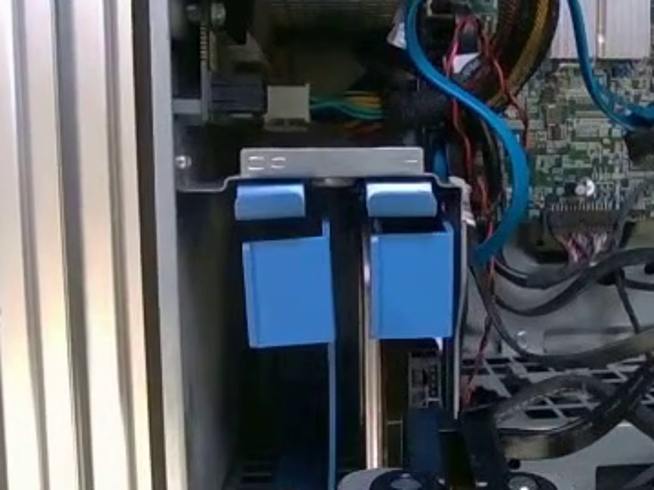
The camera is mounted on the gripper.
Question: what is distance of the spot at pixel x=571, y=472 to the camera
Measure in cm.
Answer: About 24.3 cm.

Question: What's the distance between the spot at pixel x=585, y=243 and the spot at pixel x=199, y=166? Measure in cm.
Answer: About 19.6 cm.

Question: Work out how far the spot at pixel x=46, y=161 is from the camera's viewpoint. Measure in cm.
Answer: About 31.9 cm.

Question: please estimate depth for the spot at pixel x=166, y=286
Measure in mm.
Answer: About 165 mm.

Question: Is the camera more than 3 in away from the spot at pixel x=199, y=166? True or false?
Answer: True.

